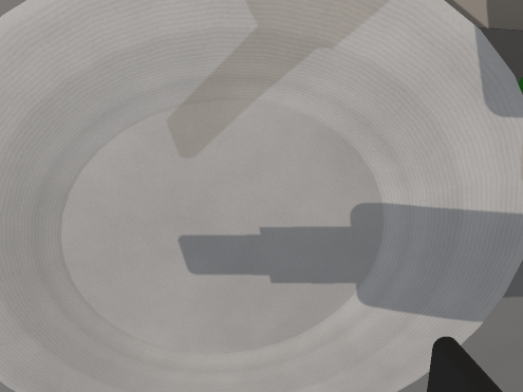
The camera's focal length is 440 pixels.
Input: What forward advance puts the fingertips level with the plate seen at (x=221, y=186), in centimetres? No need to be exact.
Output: 6 centimetres
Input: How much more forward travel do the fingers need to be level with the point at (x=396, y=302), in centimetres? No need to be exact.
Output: 7 centimetres
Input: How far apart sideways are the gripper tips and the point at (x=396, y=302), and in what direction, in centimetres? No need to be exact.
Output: 7 centimetres to the right
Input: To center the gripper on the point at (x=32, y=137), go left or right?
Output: left
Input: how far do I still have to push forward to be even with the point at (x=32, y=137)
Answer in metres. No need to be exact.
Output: 0.04 metres
